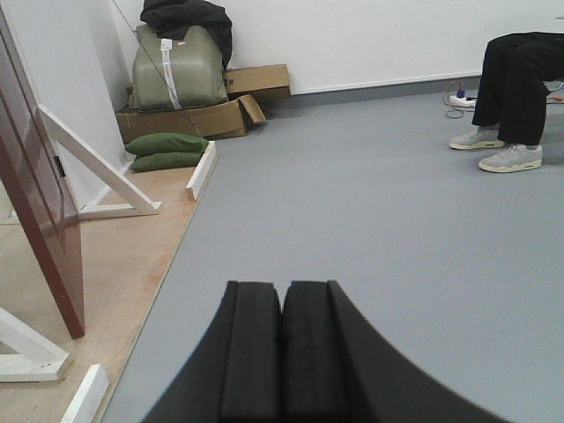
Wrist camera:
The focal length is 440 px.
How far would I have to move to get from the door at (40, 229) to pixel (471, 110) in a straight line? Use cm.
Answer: 266.9 cm
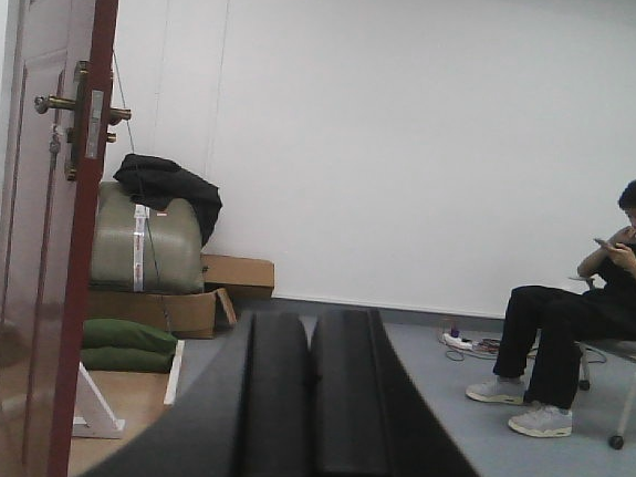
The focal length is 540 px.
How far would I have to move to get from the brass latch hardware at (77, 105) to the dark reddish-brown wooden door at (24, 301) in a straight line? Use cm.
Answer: 59.2 cm
